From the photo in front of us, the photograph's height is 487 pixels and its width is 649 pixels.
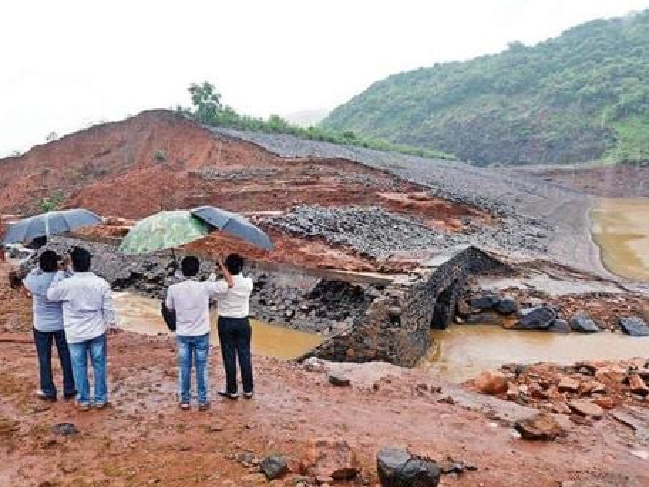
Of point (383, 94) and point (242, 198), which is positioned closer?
point (242, 198)

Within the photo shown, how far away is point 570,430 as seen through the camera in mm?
5492

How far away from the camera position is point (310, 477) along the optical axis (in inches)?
148

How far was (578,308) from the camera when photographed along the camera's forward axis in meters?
12.3

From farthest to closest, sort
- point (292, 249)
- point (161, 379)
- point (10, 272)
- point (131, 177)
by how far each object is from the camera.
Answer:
point (131, 177), point (292, 249), point (10, 272), point (161, 379)

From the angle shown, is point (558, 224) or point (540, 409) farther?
point (558, 224)

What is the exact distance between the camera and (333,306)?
37.5ft

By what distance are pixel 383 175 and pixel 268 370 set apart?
18.7 meters

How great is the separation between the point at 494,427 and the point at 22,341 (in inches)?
215

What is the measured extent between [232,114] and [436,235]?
18.7m

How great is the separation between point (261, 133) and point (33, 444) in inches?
1108

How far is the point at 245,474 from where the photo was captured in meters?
3.82

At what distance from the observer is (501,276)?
1418 cm

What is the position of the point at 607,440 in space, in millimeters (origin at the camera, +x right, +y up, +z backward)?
(2613, -1833, -5403)

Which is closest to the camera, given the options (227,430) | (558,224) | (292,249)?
(227,430)

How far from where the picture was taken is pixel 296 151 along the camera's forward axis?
27.3m

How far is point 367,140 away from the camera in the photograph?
4071 cm

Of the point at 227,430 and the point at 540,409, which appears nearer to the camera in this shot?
the point at 227,430

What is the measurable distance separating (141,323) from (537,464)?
9.03 meters

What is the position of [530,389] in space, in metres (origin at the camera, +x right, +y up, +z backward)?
(2.47, -1.76, -6.93)

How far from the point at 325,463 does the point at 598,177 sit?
144 ft

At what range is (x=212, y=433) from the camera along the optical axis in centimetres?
449

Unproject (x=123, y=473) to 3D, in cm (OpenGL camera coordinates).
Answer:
(-141, -161, -380)
